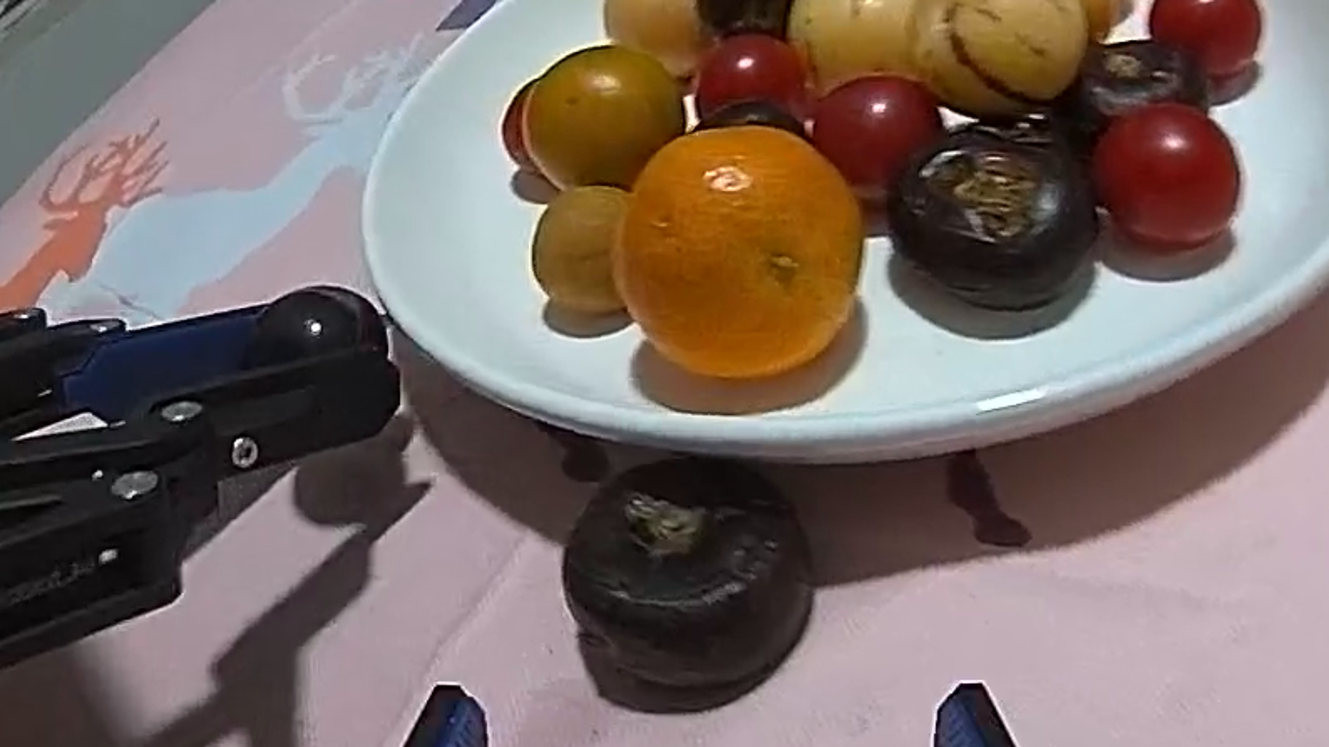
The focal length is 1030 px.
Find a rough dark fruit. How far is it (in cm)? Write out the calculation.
Location: (685, 573)
Opposite edges: (563, 577), (810, 577)
Apparent span = 810 - 563 = 247 px
Actual span ≈ 4.0 cm
Distance from the camera = focal length * actual span / apparent span = 1030 * 4.0 / 247 = 16.7 cm
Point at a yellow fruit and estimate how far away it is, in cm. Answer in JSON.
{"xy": [852, 20], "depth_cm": 23.9}
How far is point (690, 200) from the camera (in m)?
0.18
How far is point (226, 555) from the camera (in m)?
0.22
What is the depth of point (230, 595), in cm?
21.2
